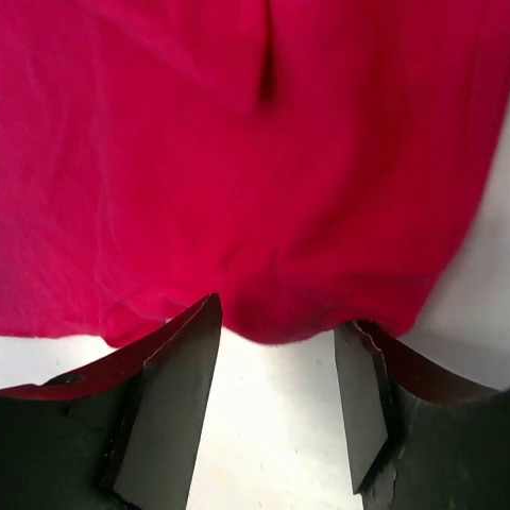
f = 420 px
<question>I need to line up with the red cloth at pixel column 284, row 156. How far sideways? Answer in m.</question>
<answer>0.003m right</answer>
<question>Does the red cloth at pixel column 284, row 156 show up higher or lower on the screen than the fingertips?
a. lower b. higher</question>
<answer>b</answer>
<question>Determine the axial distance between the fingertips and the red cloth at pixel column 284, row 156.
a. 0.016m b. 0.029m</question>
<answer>b</answer>
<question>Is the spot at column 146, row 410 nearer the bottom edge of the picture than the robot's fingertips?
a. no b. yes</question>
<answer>b</answer>
